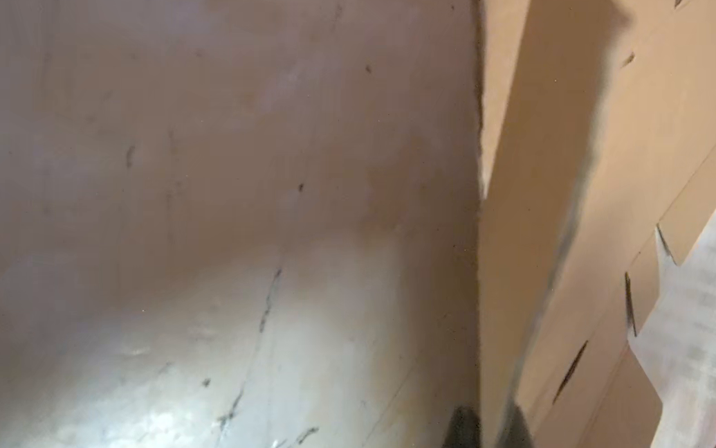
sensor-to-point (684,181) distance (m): 0.284
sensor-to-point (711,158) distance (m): 0.315
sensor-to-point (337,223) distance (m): 0.135
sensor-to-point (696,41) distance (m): 0.219
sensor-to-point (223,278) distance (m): 0.121
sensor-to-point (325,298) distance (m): 0.138
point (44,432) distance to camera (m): 0.110
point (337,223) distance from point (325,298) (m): 0.020
